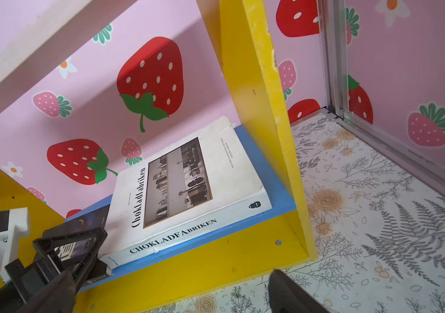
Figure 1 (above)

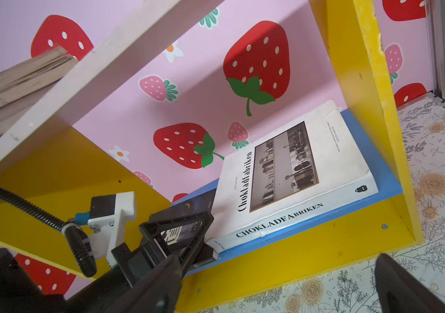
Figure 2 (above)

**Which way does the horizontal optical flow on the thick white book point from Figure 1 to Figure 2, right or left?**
Right

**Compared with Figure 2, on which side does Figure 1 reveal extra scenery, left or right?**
Right

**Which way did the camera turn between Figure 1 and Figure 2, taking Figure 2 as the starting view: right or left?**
Right

